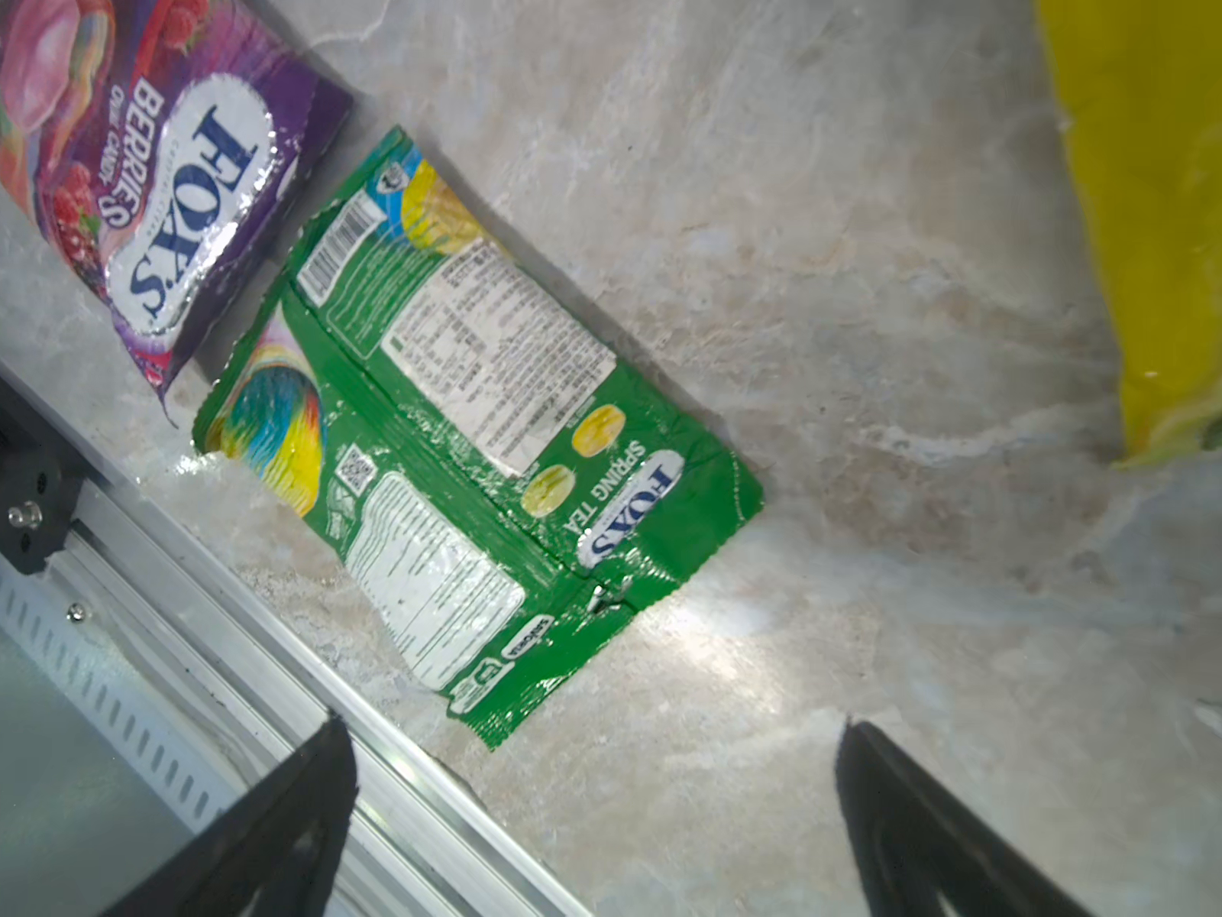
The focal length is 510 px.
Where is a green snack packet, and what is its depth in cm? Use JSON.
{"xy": [518, 498], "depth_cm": 15.8}
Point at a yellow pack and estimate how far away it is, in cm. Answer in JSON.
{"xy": [1205, 265], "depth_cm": 10.3}
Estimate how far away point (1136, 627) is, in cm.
13.8
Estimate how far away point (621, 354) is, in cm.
16.9
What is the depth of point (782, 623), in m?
0.165
